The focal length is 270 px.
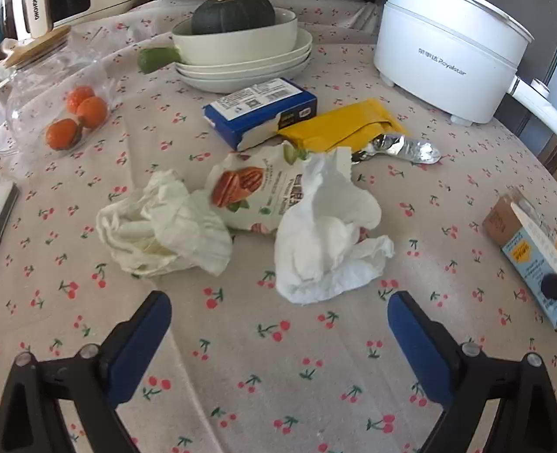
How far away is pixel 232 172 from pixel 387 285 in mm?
130

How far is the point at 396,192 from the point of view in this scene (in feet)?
0.646

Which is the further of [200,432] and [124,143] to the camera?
[124,143]

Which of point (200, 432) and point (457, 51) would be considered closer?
point (200, 432)

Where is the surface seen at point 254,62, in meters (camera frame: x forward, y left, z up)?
(0.227, 0.024, 0.160)

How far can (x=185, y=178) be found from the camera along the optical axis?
0.653 ft

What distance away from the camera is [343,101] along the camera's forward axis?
0.272 meters

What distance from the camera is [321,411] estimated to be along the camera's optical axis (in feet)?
0.387

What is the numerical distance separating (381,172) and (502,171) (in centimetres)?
19.5

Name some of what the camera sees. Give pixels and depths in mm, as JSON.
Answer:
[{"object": "white electric pot", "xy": [447, 45], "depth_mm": 213}, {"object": "blue box", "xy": [260, 113], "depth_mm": 213}, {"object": "yellow wrapper", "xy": [343, 128], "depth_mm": 212}, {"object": "foil pouch", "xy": [404, 148], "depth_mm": 214}, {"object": "crumpled white tissue", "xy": [325, 237], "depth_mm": 143}, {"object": "dark squash", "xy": [233, 14], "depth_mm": 215}]

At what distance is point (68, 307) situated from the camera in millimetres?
133

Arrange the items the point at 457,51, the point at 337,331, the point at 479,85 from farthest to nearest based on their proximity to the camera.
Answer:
the point at 479,85
the point at 457,51
the point at 337,331

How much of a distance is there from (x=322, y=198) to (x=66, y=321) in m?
0.184

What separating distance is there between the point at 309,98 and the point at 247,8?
13.0cm

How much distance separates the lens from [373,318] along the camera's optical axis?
15.0 centimetres

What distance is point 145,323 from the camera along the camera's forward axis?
3.27 inches

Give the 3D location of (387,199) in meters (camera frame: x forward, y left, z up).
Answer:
(0.191, -0.082, 0.020)

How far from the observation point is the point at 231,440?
10.6 centimetres
